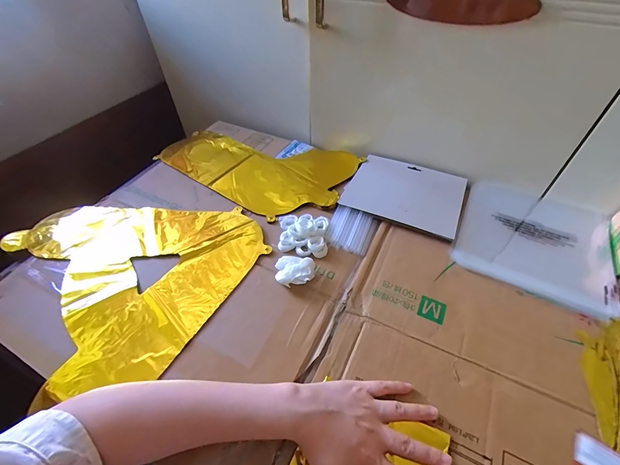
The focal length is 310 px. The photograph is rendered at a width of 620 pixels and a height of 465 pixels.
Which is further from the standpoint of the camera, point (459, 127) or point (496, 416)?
point (459, 127)

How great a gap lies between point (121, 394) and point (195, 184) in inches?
15.44

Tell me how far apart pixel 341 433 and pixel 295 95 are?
1.38m

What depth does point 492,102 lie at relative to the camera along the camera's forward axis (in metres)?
0.63

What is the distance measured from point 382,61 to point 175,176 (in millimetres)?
455

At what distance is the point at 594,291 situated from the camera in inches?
16.96

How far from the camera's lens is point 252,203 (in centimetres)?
55.6

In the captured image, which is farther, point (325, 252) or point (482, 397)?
point (325, 252)

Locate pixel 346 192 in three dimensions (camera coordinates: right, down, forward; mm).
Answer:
(67, -72, 563)

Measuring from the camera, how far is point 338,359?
37.6 cm

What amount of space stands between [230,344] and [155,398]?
0.361ft

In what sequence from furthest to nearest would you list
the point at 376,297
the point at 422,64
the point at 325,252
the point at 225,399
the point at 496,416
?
the point at 422,64 → the point at 325,252 → the point at 376,297 → the point at 496,416 → the point at 225,399

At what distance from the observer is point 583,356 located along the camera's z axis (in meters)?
0.38

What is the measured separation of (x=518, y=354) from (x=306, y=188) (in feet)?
1.32

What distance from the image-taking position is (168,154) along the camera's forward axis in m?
0.68

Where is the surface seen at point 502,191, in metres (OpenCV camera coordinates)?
(0.366, -0.077, 0.585)

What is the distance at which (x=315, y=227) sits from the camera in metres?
0.49

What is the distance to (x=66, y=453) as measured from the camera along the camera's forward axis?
0.24 metres

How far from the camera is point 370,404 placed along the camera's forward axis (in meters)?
0.32

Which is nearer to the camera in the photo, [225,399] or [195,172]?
[225,399]

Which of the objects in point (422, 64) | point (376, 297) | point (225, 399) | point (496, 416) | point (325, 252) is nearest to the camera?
point (225, 399)

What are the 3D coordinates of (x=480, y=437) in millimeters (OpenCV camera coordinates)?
(177, 213, 320)

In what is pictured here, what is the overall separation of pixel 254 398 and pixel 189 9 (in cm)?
121.4
